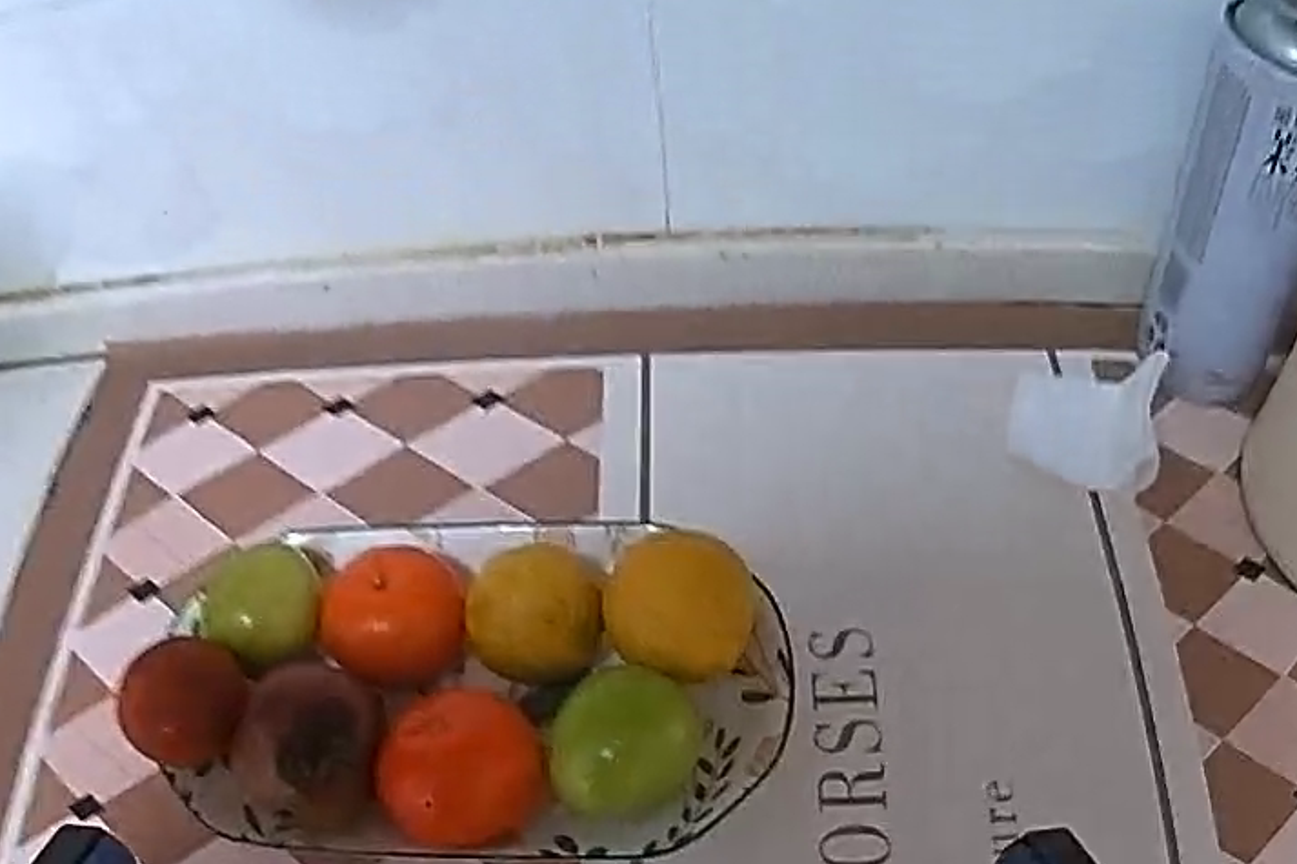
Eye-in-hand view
1. How wide is the green fruit @ (x=623, y=741), so I know how far to open the claw? Round it.
5 centimetres
2. I'd like to know which is nearer the camera: the white tissue or the green fruit @ (x=623, y=741).
the green fruit
